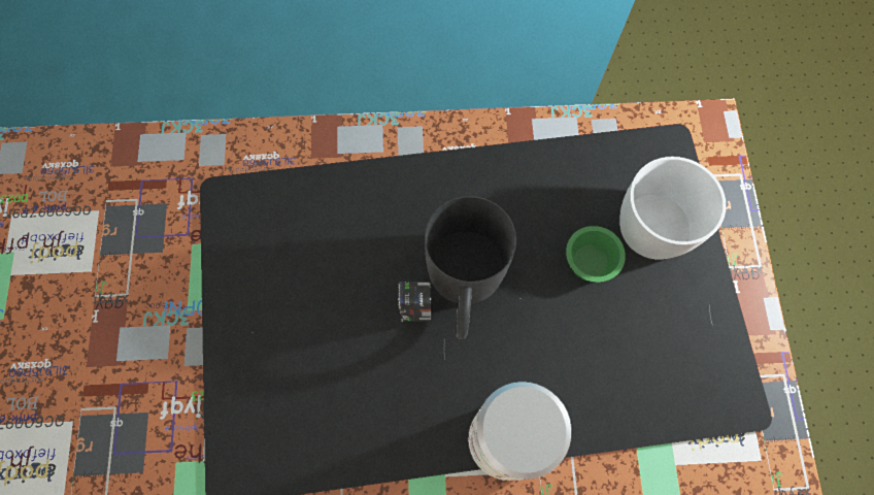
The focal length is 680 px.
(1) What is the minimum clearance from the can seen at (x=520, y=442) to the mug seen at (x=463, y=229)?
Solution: 5.5cm
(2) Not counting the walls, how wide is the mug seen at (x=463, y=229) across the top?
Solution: 7.4cm
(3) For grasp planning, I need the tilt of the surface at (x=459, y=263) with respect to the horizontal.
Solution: 0 deg
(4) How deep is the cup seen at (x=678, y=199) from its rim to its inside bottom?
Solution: 6.3cm
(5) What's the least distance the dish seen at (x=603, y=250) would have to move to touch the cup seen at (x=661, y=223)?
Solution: 0.8cm
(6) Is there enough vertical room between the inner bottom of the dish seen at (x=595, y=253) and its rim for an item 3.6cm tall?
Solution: nope
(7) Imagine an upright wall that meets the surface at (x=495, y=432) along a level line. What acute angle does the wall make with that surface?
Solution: 90 deg
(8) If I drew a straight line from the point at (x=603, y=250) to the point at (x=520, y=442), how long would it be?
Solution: 23.9cm
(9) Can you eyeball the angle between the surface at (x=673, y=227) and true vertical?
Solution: 90 deg
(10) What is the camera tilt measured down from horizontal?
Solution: 71 deg
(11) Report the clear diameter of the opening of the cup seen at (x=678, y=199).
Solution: 7.8cm
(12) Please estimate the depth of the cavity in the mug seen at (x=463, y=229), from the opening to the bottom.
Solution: 7.6cm
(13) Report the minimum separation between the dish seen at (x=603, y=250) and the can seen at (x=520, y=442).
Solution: 12.3cm
